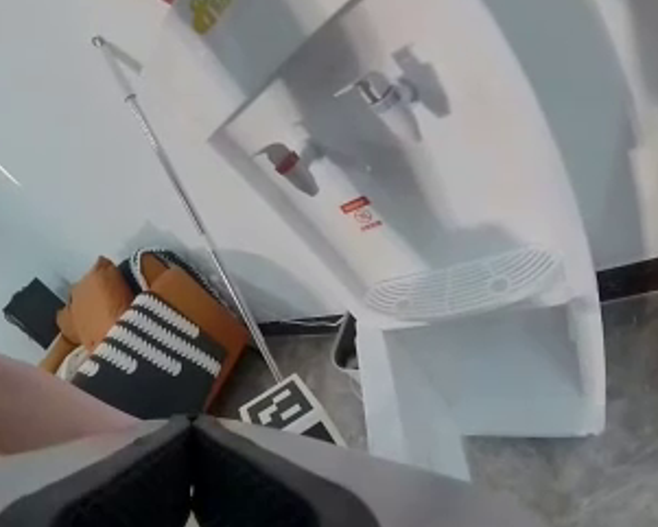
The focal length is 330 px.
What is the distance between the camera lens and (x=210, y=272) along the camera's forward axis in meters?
1.12

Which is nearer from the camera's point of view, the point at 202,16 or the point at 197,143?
the point at 202,16

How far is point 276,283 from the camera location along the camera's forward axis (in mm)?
1037

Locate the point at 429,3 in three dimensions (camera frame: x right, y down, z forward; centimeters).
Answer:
(8.1, -16.9, 20.2)

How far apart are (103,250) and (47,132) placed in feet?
2.32

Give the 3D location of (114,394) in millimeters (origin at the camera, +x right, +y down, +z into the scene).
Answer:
(-545, 369, 721)

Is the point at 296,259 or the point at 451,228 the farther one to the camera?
the point at 296,259

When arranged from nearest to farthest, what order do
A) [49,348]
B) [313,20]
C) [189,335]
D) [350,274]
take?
[313,20]
[350,274]
[189,335]
[49,348]

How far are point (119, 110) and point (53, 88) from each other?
26.5 cm

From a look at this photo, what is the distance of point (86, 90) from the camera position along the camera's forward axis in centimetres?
63.5

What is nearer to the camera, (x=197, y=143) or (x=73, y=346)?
(x=197, y=143)

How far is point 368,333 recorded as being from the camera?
1.631ft

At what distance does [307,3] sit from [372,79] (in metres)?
0.07

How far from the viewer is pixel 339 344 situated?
781mm

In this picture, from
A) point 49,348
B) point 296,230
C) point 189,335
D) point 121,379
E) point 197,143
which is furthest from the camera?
point 49,348

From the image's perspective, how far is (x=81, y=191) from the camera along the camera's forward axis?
101.8 cm

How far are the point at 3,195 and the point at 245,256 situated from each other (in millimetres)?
1775

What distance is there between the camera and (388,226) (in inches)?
15.23

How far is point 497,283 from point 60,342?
2394 millimetres

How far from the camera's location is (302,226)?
15.71 inches

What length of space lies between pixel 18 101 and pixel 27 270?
232.7cm

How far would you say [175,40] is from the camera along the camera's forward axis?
23.7cm

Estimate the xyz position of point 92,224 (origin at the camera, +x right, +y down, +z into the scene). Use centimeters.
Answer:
(-101.7, -18.0, 118.9)
